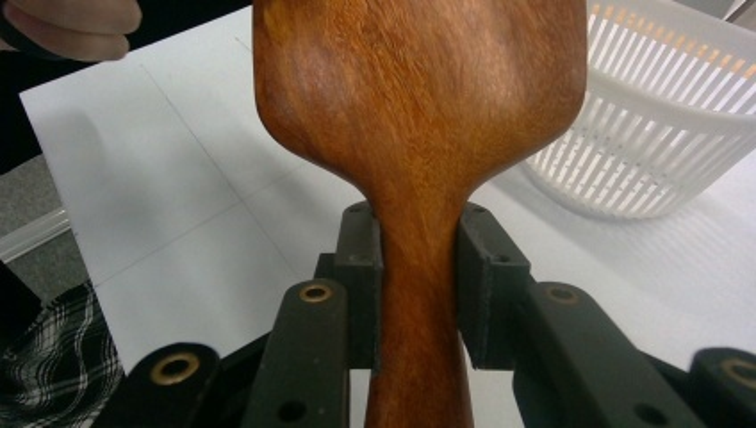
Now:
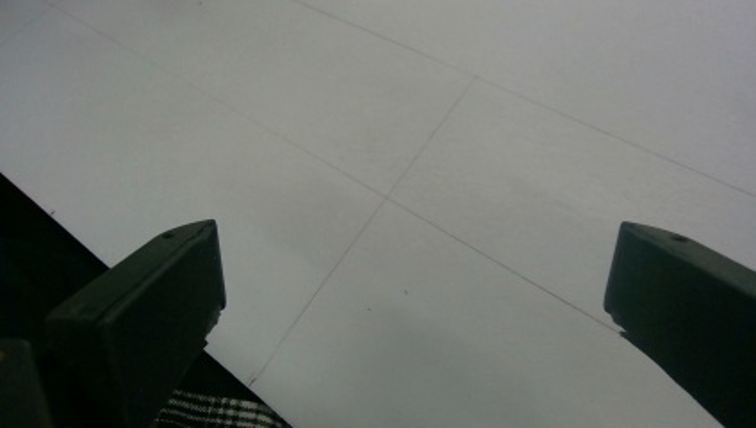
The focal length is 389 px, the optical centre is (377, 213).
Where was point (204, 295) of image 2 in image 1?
on the gripper
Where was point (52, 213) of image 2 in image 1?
out of view
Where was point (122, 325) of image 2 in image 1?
on the gripper
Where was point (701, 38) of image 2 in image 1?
out of view
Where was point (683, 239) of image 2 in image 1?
on the gripper
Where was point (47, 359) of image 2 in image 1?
on the gripper
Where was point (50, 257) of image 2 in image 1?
out of view
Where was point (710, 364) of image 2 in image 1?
on the gripper
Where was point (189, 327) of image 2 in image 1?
on the gripper
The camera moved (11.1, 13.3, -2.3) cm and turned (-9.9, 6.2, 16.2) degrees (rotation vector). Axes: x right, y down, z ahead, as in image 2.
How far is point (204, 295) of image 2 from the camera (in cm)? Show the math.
Same point in image 1: it moves with the camera, so can't triangulate
Depth by eye ≈ 8.1 cm
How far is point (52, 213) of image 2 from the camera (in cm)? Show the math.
Same point in image 1: out of view, so can't triangulate
Depth by eye ≈ 21.8 cm
